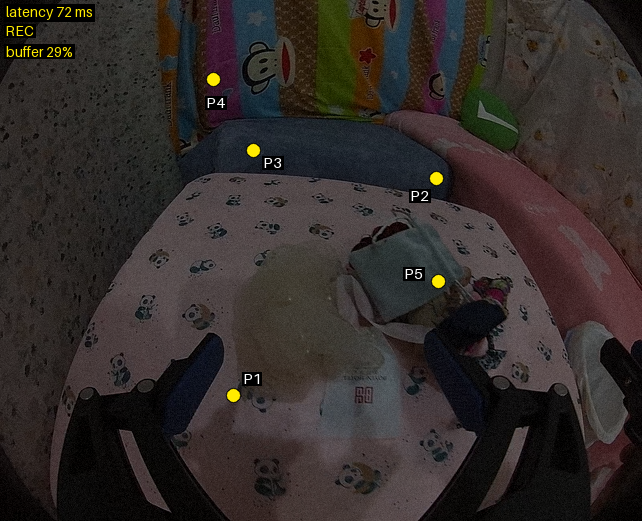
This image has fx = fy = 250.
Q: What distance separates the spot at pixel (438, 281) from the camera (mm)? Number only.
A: 221
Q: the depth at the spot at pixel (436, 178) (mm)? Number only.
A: 715
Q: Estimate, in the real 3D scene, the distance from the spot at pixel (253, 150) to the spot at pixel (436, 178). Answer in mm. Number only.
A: 567
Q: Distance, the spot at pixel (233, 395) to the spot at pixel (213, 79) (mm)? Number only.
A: 840
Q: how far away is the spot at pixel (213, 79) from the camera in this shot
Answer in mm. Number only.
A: 572
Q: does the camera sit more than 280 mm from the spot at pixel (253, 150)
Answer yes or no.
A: yes
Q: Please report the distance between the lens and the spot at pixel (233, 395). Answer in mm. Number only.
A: 183
